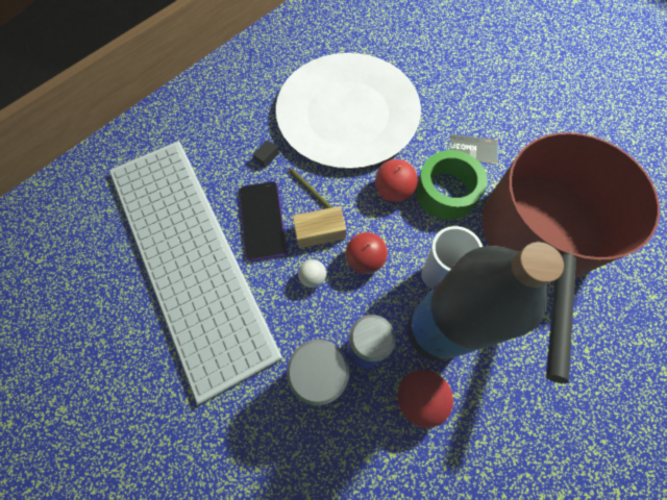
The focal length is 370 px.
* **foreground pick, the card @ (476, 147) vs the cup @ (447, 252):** the cup
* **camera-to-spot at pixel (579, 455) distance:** 19.5 inches
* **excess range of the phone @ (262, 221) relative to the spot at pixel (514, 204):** 4.4 inches
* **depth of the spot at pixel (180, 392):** 20.9 inches
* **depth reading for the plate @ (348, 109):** 27.8 inches
